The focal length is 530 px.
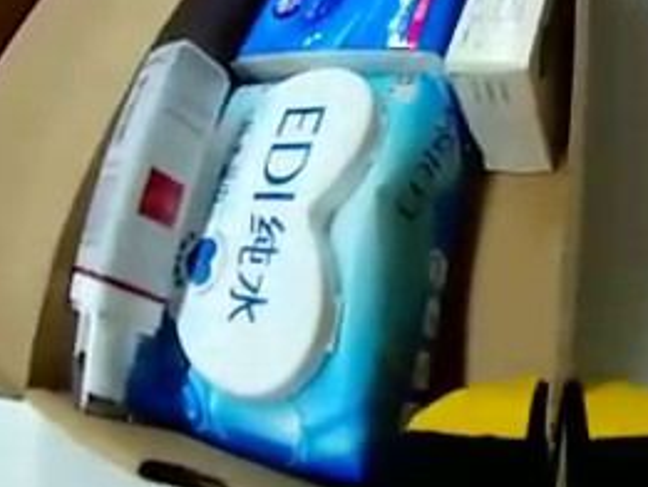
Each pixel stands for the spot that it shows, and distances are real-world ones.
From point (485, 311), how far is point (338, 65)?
10.4 centimetres

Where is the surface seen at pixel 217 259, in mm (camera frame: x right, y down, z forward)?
(-35, 6, 167)

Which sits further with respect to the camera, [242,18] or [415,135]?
[242,18]

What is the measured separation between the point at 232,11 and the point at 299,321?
14.2 centimetres

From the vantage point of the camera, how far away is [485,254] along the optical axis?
0.614 ft

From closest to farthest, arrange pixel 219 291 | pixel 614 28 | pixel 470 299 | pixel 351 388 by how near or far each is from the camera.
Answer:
pixel 351 388
pixel 219 291
pixel 470 299
pixel 614 28

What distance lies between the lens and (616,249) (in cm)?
17.1

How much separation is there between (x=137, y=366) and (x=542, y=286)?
0.14 meters

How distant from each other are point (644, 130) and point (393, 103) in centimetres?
10.9

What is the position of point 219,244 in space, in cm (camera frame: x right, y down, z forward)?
(-3.4, 0.1, 16.9)

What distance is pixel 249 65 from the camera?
21.2 centimetres

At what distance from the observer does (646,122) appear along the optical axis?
7.20 inches

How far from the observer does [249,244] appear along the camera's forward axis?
16.3 cm

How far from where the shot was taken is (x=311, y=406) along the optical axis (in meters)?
0.14

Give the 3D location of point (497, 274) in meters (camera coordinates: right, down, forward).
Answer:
(0.062, 0.012, 0.183)

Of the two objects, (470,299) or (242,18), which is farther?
(242,18)

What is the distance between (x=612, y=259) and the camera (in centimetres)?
17.1

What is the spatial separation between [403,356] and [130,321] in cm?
8.6

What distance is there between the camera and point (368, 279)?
15.2 cm

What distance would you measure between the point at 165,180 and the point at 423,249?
0.09 m

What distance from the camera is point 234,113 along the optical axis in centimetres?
19.4

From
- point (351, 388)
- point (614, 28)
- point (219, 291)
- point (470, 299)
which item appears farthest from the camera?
point (614, 28)

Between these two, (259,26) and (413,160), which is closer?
(413,160)
